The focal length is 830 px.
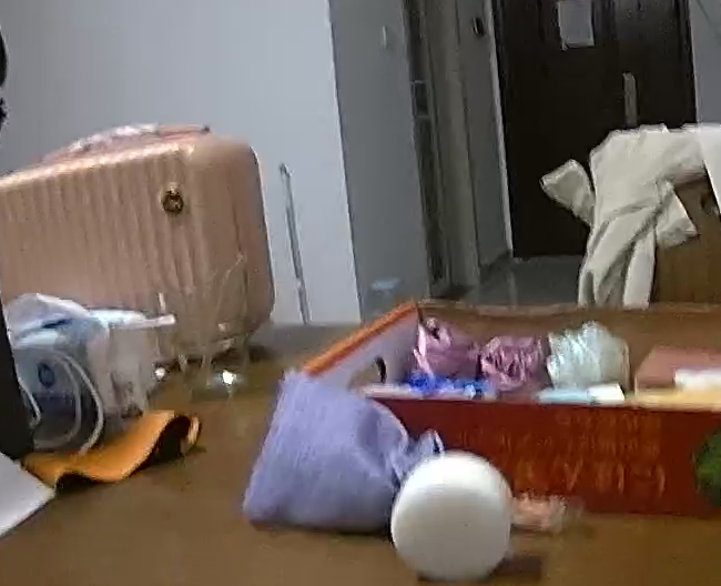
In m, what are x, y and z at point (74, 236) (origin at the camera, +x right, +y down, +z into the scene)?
(-0.303, -0.066, 0.844)

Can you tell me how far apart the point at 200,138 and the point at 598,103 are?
430.0cm

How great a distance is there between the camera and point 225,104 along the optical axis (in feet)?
10.52

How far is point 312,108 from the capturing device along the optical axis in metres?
3.08

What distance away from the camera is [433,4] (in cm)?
423.2

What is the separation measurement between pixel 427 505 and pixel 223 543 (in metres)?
0.15

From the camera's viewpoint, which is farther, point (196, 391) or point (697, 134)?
point (697, 134)

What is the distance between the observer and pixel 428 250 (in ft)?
13.21

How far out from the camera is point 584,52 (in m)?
4.70

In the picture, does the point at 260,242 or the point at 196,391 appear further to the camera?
the point at 260,242

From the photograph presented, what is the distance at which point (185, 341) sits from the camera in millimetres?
791

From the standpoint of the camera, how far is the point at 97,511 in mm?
542

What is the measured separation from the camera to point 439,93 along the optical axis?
4.29 m

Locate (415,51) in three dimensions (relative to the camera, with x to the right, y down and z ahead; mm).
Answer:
(248, -1191, 3940)

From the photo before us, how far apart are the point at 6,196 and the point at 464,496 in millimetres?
680

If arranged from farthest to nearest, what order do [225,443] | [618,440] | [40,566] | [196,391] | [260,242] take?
[260,242], [196,391], [225,443], [40,566], [618,440]

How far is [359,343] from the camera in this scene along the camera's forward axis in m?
0.62

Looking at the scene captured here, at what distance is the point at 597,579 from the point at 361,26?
3.10 meters

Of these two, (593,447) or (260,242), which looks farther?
(260,242)

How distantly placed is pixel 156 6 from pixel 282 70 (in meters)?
0.66

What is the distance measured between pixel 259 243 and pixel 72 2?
118.39 inches

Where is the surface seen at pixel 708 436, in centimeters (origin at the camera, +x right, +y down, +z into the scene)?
(18.3, 7.3, 40.4)

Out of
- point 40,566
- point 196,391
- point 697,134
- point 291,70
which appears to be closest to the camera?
point 40,566
